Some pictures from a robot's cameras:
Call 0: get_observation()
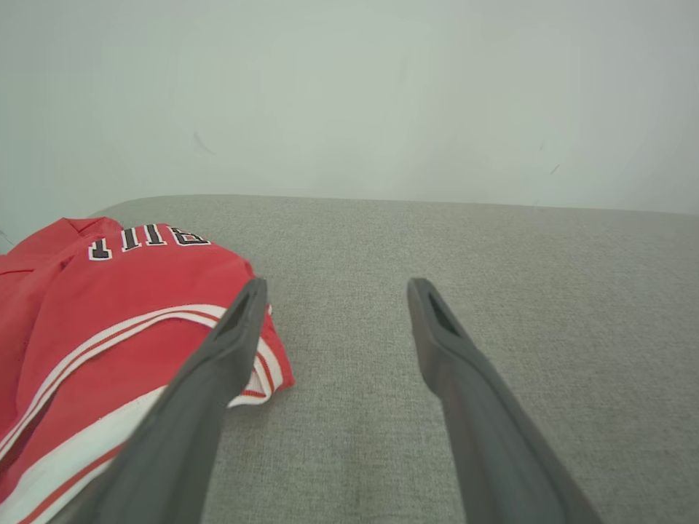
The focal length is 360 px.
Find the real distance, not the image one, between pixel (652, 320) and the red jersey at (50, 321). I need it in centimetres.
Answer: 36.2 centimetres
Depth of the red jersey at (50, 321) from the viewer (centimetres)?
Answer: 17.4 centimetres
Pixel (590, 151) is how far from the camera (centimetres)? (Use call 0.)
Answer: 53.8 centimetres
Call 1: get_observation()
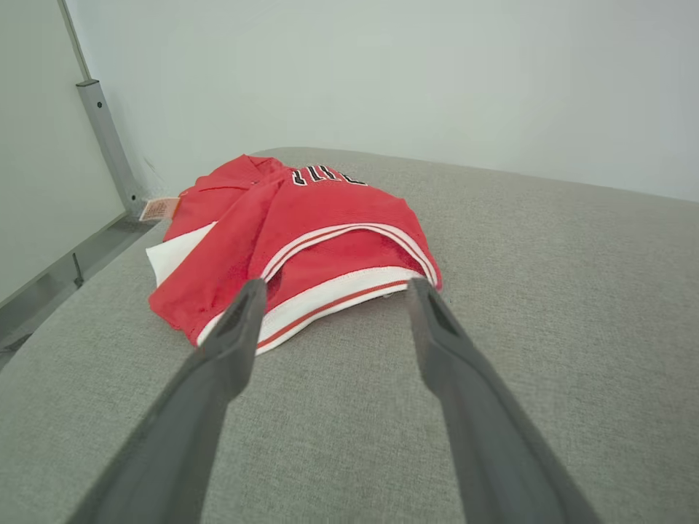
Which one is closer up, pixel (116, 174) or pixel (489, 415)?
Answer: pixel (489, 415)
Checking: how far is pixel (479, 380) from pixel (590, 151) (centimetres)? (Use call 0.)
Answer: 60.7 centimetres
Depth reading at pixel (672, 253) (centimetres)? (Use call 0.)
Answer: 32.3 centimetres
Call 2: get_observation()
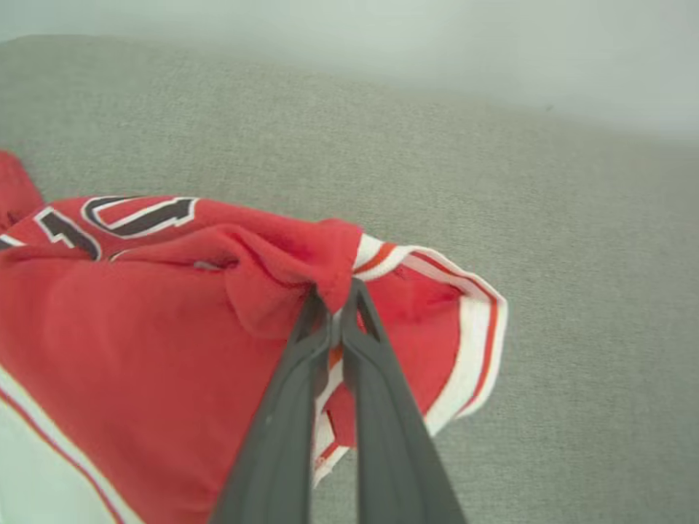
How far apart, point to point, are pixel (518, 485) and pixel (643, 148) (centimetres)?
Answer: 33.3 centimetres
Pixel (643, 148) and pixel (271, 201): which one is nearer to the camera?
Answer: pixel (271, 201)
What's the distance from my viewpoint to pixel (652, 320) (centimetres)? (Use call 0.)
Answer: 24.0 centimetres
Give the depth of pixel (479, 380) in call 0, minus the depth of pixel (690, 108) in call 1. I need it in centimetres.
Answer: -42.5 centimetres
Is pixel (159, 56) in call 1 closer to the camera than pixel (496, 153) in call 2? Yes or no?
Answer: no
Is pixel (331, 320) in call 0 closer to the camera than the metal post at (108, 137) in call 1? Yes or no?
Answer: yes
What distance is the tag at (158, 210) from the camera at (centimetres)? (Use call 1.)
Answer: 30.4 centimetres
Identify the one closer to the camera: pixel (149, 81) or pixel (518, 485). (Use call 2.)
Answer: pixel (518, 485)
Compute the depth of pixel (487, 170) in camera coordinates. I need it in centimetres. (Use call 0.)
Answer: 55.5 centimetres
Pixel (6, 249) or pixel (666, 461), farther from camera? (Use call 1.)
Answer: pixel (6, 249)
